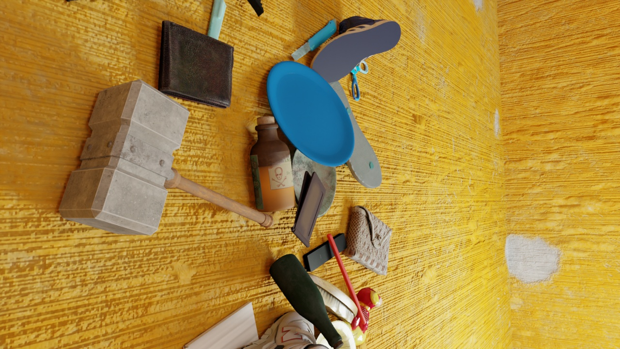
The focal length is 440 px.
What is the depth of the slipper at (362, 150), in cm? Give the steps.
Edge pixels: (329, 83), (380, 184)
Actual size across the view ≈ 25.2 cm
Size in pixels = √((380 − 329)² + (184 − 83)²) = 113 px
Distance = focal length × actual size ÷ size in pixels = 440 × 25.2 ÷ 113 = 98.1 cm
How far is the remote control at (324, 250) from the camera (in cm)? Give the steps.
Edge pixels: (304, 265), (345, 240)
Actual size across the view ≈ 10.1 cm
Size in pixels = √((345 − 304)² + (265 − 240)²) = 48 px
Distance = focal length × actual size ÷ size in pixels = 440 × 10.1 ÷ 48 = 92.6 cm
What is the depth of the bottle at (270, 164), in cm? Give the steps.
Edge pixels: (266, 116), (276, 211)
Actual size across the view ≈ 16.1 cm
Size in pixels = √((276 − 266)² + (211 − 116)²) = 96 px
Distance = focal length × actual size ÷ size in pixels = 440 × 16.1 ÷ 96 = 73.8 cm
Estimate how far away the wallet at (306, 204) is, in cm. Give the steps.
Edge pixels: (317, 174), (301, 241)
Actual size across the view ≈ 12.3 cm
Size in pixels = √((317 − 301)² + (241 − 174)²) = 69 px
Distance = focal length × actual size ÷ size in pixels = 440 × 12.3 ÷ 69 = 78.4 cm
